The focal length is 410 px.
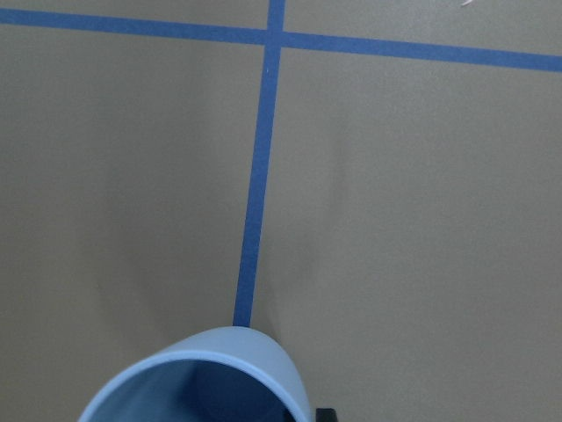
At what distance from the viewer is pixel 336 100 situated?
24.7cm

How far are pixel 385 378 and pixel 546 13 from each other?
9.52 inches

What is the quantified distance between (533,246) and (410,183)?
0.081 m

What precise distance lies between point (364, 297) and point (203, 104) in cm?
15.0

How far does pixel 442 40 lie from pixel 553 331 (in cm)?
18.4

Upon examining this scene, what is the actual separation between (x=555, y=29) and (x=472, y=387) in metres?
0.221

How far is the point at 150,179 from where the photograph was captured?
24.3 centimetres

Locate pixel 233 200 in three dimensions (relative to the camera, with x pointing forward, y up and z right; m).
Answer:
(0.242, 0.008, -0.029)

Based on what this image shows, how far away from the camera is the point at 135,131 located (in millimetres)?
246

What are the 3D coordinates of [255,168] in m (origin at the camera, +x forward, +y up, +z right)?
(0.244, 0.027, -0.015)

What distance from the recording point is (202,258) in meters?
0.239

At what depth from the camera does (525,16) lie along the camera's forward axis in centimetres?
25.0

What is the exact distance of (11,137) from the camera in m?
0.246

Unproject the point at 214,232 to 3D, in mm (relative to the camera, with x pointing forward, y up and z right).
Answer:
(241, -11, -39)

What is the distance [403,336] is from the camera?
0.773ft

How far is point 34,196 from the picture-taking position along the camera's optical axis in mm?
243

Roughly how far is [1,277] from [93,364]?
0.246 feet

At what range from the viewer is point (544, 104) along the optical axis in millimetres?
245
